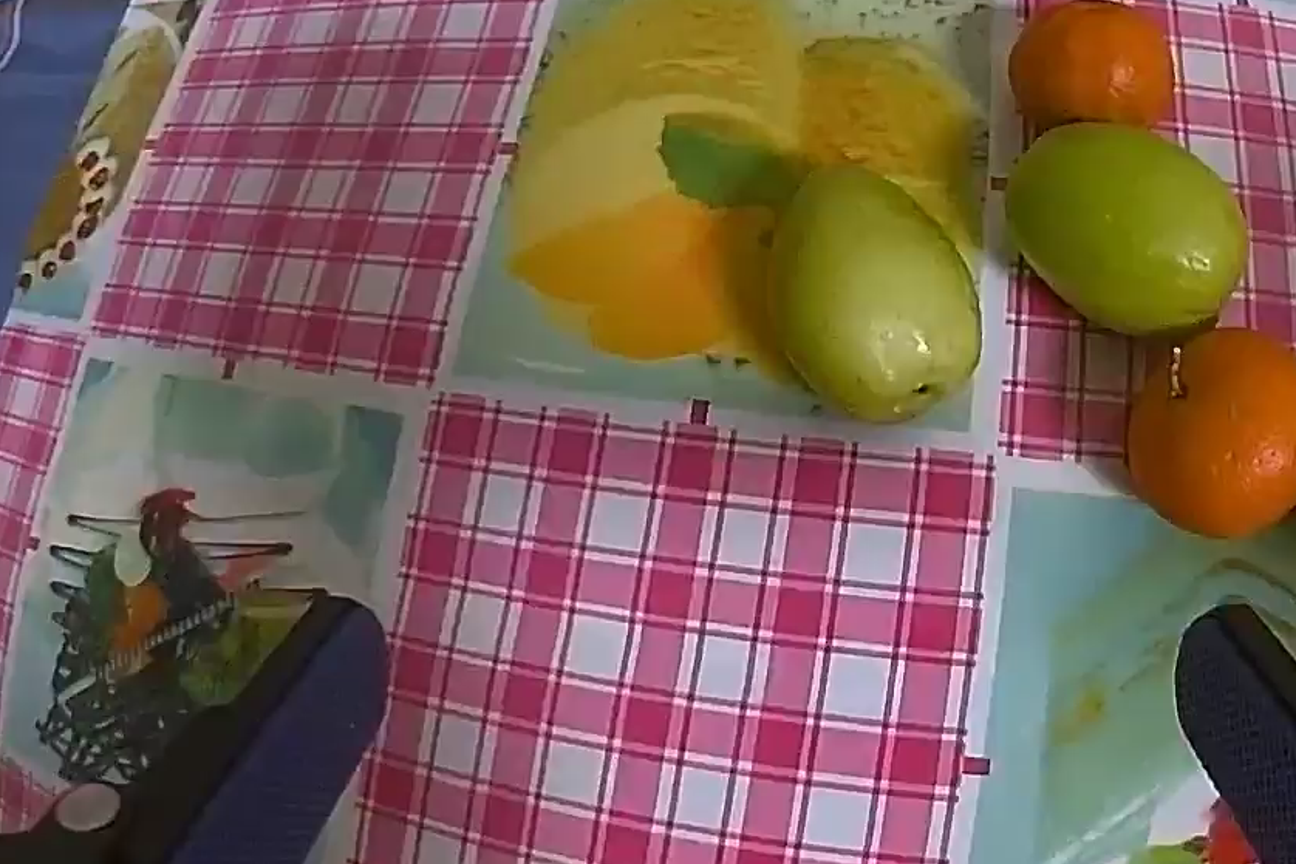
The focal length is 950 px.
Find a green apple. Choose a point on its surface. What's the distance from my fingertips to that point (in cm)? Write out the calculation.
Where the fingertips would meet: pixel (771, 572), depth ≈ 13.1 cm
Green apple: pixel (874, 294), depth ≈ 16.5 cm
Forward = object depth - fingertip depth = 16.5 - 13.1 = 3.4 cm
Right of the fingertips ≈ 1.8 cm
Down from the fingertips ≈ -4.0 cm
Distance = √(forward² + right² + down²) = √(3.4² + 1.8² + (-4.0)²) = 5.5 cm
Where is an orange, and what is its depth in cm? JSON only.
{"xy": [1225, 427], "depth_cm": 15.3}
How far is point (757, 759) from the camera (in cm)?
16.9
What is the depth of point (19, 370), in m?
0.222
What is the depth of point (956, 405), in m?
0.191
